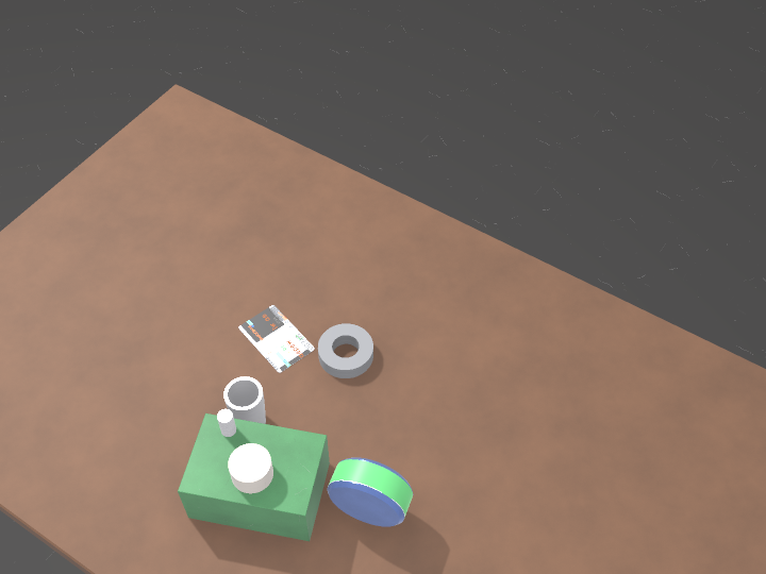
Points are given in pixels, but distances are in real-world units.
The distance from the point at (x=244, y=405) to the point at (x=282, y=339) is 0.11 m.
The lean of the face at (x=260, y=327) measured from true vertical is 90 degrees.
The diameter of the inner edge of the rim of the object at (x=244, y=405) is 0.03 m.
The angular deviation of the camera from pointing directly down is 37 degrees.
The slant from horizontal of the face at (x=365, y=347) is 1 degree.
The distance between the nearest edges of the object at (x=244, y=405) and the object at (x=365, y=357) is 0.09 m.
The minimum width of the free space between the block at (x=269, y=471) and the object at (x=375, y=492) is 0.01 m.
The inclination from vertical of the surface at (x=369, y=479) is 88 degrees.
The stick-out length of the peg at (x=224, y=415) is 0.03 m.
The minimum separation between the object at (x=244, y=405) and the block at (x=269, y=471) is 0.01 m.
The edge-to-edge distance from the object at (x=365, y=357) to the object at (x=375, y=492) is 0.13 m.
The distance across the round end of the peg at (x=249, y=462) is 0.04 m.
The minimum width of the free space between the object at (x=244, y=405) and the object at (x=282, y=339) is 0.05 m.
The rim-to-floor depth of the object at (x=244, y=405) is 0.06 m.
